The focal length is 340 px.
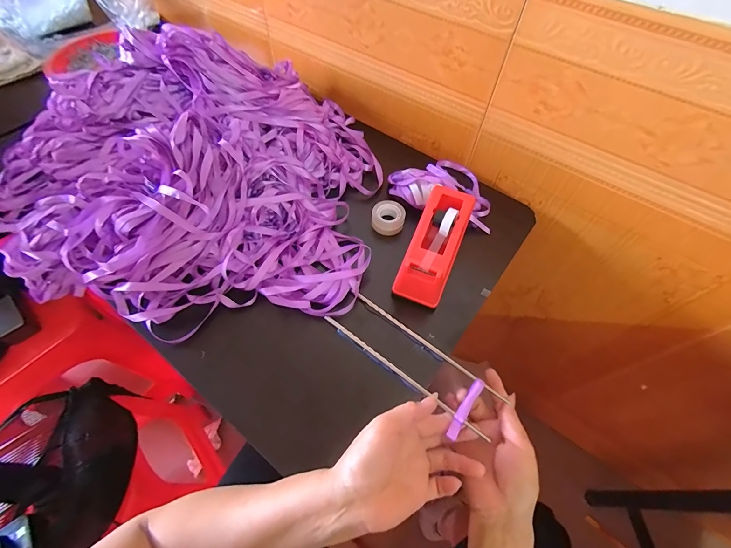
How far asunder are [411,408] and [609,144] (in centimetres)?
41.7

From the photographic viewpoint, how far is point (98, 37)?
780mm

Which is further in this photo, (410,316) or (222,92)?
(222,92)

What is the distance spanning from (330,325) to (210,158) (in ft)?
0.835

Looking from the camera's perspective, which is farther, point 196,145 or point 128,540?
point 196,145

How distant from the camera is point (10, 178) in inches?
20.71

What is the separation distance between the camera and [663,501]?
0.762 meters

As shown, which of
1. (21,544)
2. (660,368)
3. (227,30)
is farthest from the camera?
(227,30)

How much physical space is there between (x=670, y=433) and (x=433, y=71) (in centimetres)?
91.2

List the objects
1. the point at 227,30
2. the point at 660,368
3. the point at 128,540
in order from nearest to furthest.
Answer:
the point at 128,540 < the point at 660,368 < the point at 227,30

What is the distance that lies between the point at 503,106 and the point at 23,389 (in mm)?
1063

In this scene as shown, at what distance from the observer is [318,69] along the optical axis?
66.4 centimetres

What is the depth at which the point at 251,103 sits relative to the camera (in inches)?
19.84

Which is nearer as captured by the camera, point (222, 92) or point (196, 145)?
point (196, 145)

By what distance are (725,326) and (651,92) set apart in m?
0.386

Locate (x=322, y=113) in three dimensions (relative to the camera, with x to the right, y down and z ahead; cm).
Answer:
(-7.2, -26.6, 56.3)

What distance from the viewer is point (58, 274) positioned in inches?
17.58

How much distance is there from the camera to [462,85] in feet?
1.632

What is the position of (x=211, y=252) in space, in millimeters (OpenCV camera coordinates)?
(-195, -27, 432)

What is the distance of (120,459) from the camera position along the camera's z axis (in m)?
0.585

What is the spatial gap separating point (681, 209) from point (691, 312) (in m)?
0.197

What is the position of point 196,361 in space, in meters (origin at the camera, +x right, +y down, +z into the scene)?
(-0.195, 0.102, 0.394)

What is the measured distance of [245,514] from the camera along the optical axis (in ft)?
0.978
